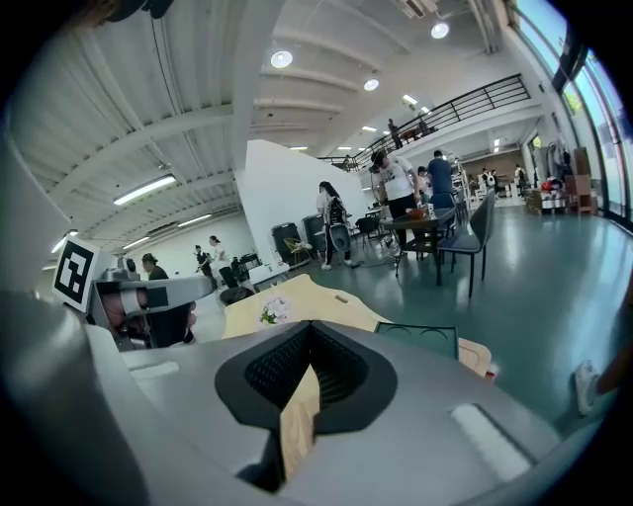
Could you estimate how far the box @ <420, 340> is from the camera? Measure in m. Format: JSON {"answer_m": 0.32}
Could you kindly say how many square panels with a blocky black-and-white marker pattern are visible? Just one.
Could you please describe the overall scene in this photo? This is a wide fisheye view of a large, bright indoor space with white walls, a glossy green-grey floor and a railed upper level. Several people are standing around in the background, some near a table and chairs. In the foreground are grey gripper parts with dark textured fingers, and a light wooden surface lies just beyond them.
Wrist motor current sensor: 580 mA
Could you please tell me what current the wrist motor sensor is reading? 580 mA.
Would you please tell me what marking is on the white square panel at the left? It has a blocky black-and-white marker pattern, similar to a fiducial tag.
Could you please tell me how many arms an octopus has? Eight arms.
